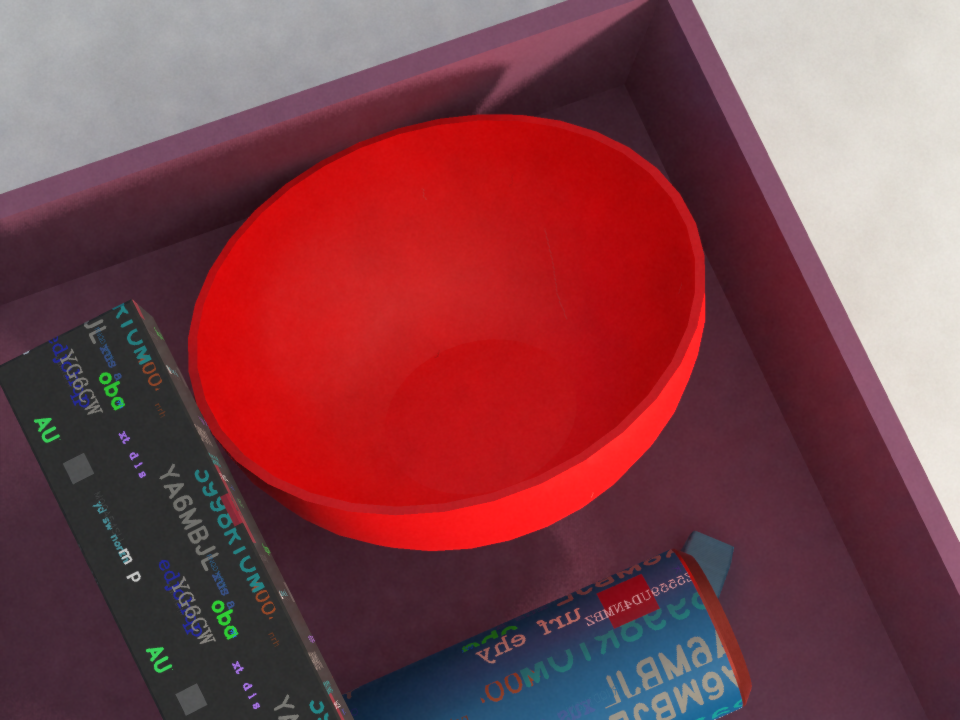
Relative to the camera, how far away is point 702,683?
1.886 feet

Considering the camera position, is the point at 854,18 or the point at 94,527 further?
the point at 854,18

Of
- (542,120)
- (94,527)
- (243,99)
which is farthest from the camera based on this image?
(243,99)

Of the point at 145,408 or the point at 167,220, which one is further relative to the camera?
the point at 167,220

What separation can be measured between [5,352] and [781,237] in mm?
261

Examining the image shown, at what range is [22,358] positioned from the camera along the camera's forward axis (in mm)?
547

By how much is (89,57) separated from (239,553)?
232 mm

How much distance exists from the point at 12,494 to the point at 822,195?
30.5cm

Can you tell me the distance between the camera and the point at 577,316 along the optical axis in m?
0.653

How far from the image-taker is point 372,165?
0.654 meters

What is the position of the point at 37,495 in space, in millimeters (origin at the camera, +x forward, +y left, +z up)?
(638, 146, -45)

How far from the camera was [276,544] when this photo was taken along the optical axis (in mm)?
641

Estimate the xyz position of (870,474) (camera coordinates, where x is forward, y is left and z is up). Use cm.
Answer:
(61.8, -12.5, -3.7)

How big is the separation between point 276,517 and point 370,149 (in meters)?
0.127

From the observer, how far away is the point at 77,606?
0.628 metres

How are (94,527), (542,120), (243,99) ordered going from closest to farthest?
(94,527) < (542,120) < (243,99)

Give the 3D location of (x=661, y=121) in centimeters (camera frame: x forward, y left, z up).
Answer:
(68.2, -6.4, 8.4)

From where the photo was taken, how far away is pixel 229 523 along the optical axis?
541 mm

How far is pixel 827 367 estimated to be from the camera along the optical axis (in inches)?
24.40

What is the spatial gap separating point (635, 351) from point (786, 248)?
0.059 metres

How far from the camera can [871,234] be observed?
701mm

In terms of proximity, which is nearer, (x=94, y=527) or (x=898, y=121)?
(x=94, y=527)

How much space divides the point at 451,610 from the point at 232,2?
23.5 cm
